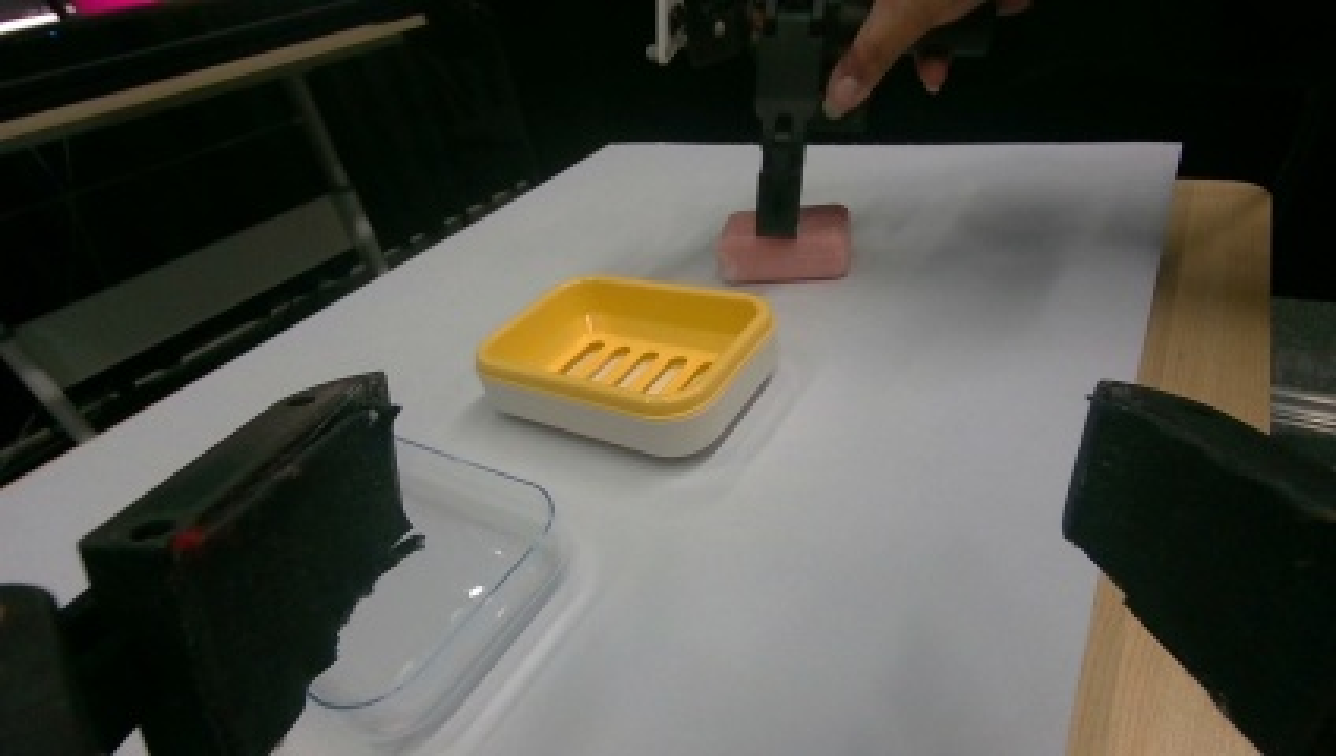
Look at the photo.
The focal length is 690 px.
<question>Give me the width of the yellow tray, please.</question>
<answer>Probably around 5.4 inches.</answer>
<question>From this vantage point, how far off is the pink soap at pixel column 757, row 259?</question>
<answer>It's roughly 15.8 inches from the lens.</answer>
